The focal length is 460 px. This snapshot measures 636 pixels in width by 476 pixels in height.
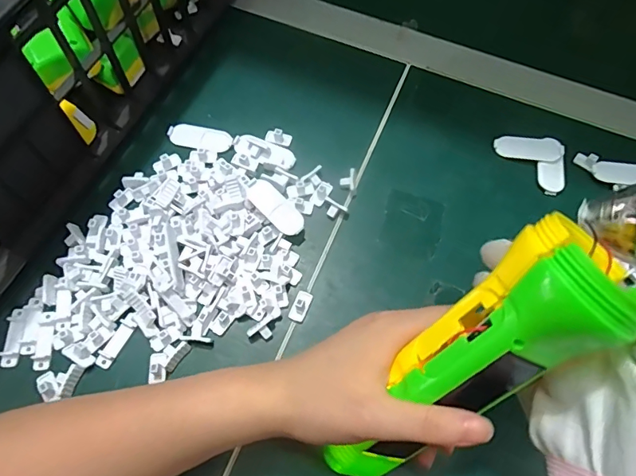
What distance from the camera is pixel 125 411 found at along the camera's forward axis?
0.23m

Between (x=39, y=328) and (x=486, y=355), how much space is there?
0.889ft

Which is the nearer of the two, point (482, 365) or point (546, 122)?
point (482, 365)

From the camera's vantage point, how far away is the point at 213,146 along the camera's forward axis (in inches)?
14.05

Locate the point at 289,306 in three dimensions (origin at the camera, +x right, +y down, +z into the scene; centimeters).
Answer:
(-1.9, 4.6, 30.8)

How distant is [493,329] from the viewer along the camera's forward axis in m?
0.19

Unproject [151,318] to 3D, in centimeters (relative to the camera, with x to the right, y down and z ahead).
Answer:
(-10.7, 5.2, 29.4)

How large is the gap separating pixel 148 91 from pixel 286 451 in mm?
291

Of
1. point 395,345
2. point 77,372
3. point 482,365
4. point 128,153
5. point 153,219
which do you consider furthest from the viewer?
point 128,153

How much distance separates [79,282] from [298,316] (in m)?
0.15

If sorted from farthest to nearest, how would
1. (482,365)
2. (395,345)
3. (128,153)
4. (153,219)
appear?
(128,153)
(153,219)
(395,345)
(482,365)

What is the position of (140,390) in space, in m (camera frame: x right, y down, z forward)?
(-0.093, 0.080, 0.241)

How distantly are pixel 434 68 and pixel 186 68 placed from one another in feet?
0.70

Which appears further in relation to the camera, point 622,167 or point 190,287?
point 622,167

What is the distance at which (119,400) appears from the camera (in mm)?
236

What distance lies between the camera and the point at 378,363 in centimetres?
21.6

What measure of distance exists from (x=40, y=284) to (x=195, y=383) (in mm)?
142

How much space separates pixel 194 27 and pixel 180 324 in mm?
259

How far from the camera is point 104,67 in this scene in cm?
33.6

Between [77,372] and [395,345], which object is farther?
[77,372]

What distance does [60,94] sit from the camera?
292 millimetres

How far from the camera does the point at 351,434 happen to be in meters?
0.20

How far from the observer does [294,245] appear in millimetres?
327
